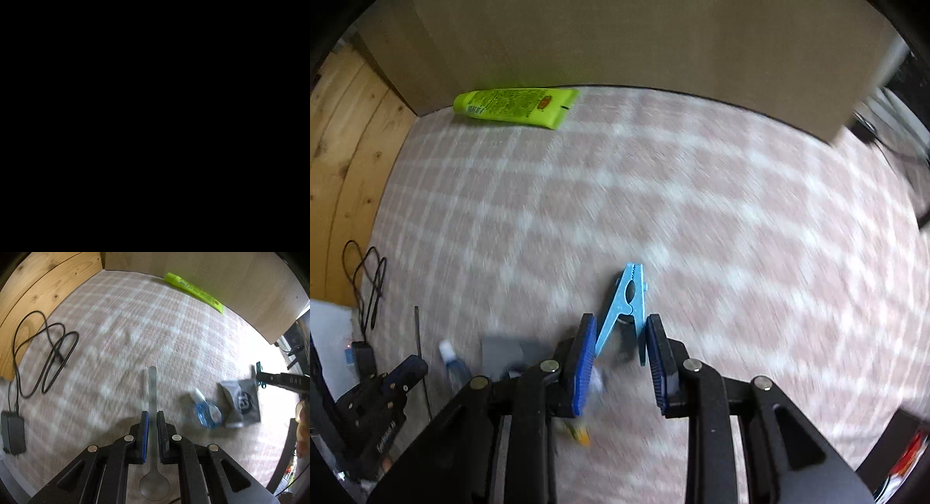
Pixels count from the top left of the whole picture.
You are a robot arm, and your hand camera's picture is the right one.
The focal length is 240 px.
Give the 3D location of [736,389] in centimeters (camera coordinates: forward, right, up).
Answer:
(6.6, 3.9, -4.5)

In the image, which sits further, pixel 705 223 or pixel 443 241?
pixel 443 241

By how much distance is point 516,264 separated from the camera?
0.557 feet

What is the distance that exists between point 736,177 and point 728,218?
0.031m

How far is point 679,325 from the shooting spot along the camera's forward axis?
140mm

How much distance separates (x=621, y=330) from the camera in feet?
0.477

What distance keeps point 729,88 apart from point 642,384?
0.769 ft

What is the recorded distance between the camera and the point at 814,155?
0.133 meters

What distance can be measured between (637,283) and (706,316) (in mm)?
49

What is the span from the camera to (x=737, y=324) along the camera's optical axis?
0.132 m

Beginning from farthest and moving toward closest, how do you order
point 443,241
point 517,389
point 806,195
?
point 443,241 → point 806,195 → point 517,389

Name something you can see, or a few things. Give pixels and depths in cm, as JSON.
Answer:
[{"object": "blue plastic clothespin", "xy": [626, 298], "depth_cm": 13.4}]

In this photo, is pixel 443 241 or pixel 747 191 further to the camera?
pixel 443 241

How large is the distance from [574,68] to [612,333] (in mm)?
232

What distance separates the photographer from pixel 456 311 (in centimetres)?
17.8

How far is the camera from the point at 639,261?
5.95 inches

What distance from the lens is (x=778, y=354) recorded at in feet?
0.402

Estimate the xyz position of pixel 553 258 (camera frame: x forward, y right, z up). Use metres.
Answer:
(0.164, -0.047, -0.002)
